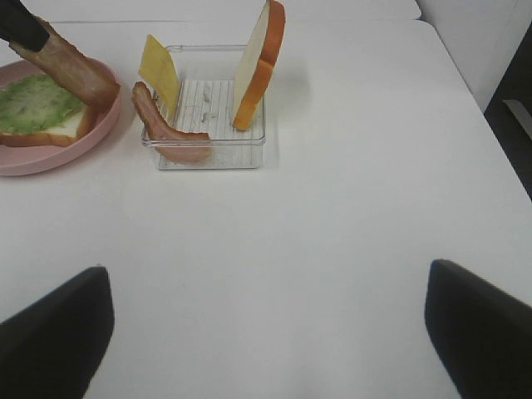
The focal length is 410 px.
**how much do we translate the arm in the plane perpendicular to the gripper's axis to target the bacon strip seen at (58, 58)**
21.5 cm to the left, 3.8 cm up.

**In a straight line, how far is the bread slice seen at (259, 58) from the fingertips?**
Approx. 35.8 cm.

